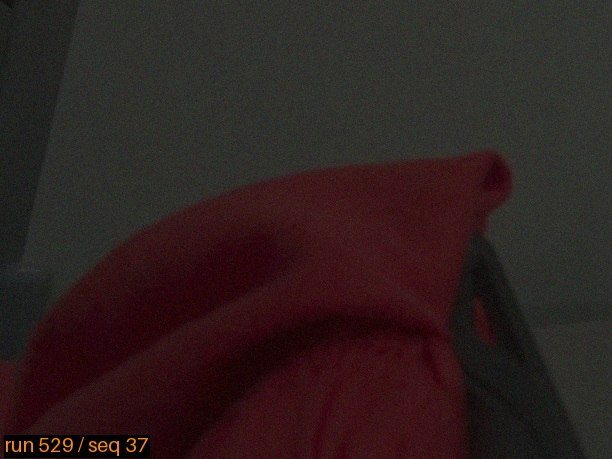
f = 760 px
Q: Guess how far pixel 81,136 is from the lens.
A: 0.566 m
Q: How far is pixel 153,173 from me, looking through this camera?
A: 0.608 m
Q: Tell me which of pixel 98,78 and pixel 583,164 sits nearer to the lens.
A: Pixel 98,78
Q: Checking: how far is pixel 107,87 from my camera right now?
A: 0.551 m
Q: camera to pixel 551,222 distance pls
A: 0.867 m
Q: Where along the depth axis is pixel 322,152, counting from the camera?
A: 0.659 m
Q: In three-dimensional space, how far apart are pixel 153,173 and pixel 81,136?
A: 0.065 m
